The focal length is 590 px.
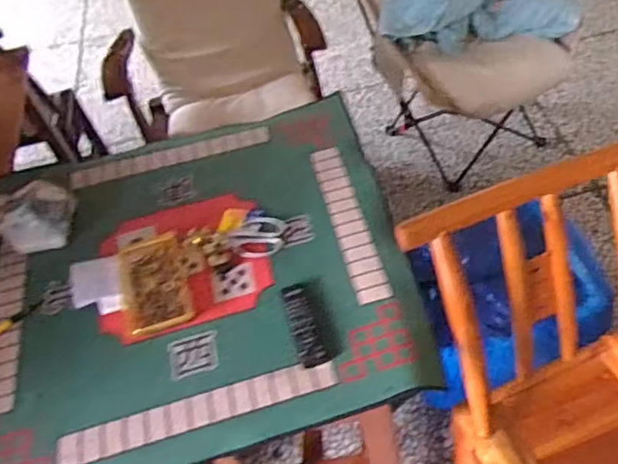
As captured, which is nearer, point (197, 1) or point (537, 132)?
point (197, 1)

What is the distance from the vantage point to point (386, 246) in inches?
42.89

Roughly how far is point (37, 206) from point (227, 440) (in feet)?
1.96

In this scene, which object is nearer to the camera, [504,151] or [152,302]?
[152,302]

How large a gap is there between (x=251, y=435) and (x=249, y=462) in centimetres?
69.1

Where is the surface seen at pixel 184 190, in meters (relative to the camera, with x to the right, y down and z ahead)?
(-0.238, -0.080, 1.265)

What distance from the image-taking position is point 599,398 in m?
1.09

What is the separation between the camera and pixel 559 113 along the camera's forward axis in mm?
2121

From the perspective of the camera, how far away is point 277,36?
72.11 inches

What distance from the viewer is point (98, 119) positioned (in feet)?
7.89

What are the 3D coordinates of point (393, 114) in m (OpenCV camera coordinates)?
(0.338, -0.445, 2.287)

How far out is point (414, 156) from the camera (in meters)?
2.08

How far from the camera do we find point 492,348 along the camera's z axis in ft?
4.33

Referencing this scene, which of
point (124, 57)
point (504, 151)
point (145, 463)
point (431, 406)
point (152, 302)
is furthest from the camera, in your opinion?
point (504, 151)

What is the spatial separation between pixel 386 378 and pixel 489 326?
51.3 cm

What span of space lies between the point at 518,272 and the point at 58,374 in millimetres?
788

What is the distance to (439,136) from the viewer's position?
2202 millimetres

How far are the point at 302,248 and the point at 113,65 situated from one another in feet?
3.07

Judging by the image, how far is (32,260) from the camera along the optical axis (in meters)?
1.19

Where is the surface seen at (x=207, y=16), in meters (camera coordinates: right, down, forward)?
(-0.265, -0.599, 1.790)

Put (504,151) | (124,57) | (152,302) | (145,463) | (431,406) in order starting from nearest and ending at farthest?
(145,463) < (152,302) < (431,406) < (124,57) < (504,151)

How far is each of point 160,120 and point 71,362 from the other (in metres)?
1.03
